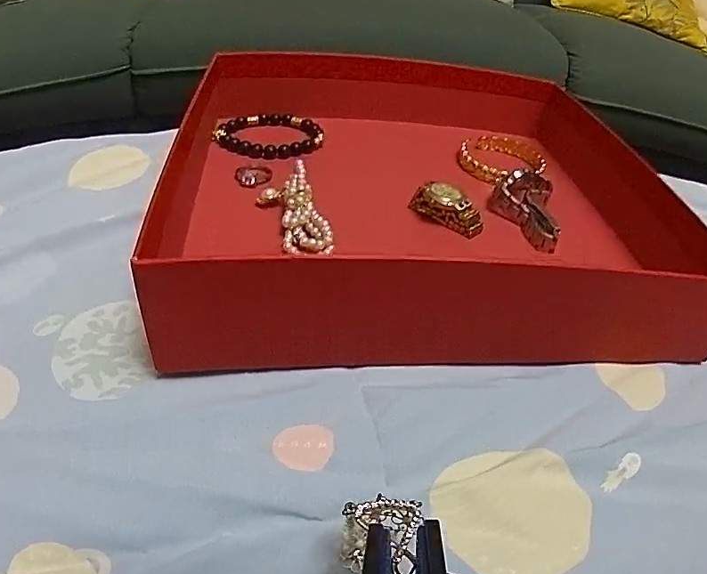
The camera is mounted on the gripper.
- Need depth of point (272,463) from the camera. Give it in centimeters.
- 16cm.
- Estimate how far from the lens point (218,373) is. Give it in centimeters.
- 19cm.
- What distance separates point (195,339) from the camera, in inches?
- 7in.
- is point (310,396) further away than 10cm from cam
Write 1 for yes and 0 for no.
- 1
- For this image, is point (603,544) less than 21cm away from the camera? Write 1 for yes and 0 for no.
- 1
